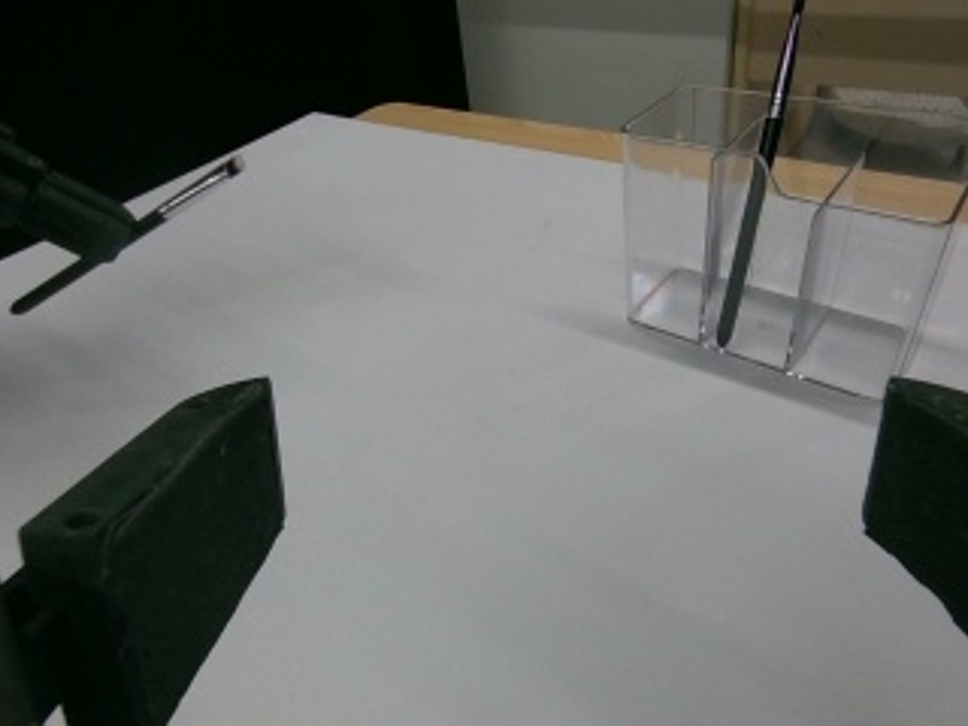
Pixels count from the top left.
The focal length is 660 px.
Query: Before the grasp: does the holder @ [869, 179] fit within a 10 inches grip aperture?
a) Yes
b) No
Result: a
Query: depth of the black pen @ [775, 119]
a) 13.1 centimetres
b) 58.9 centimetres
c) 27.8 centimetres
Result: c
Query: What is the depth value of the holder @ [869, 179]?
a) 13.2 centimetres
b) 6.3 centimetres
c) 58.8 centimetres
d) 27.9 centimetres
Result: d
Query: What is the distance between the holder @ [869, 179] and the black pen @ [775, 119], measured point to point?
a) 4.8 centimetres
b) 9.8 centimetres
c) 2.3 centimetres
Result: a
